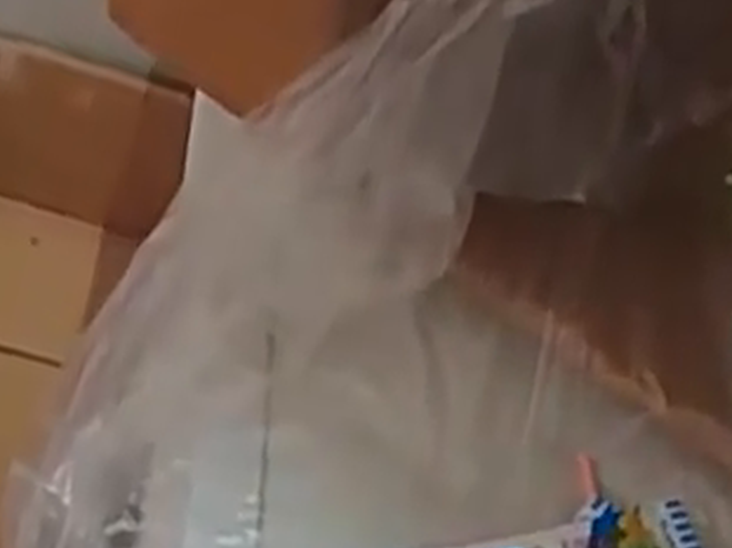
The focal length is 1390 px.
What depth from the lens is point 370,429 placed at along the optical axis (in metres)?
0.48

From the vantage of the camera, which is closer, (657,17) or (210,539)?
(210,539)

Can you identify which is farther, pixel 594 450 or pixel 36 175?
pixel 36 175

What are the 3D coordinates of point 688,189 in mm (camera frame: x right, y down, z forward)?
(126, -33, 536)

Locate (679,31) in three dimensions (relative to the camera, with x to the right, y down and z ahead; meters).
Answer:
(0.113, -0.088, 0.499)

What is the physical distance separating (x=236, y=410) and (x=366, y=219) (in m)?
0.08

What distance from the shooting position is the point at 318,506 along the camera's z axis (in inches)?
17.78

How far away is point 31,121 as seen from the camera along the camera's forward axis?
966 millimetres

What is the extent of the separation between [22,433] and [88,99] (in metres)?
0.23

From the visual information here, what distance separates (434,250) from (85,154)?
1.822ft

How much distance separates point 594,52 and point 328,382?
14.5 cm

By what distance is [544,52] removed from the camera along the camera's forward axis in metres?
0.46

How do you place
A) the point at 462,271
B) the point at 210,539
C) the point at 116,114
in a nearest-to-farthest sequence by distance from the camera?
the point at 210,539
the point at 462,271
the point at 116,114

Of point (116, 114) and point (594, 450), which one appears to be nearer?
point (594, 450)

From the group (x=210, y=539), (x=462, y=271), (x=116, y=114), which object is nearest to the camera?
(x=210, y=539)

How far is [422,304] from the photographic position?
19.18 inches

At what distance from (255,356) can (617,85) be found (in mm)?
155

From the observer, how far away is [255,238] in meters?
0.47

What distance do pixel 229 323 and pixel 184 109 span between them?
0.47 m

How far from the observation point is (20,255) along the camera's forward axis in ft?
3.42

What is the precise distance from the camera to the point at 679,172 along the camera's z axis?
0.53 metres

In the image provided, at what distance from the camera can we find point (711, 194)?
539 millimetres

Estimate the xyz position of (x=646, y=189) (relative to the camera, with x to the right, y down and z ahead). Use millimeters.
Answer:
(108, -33, 529)
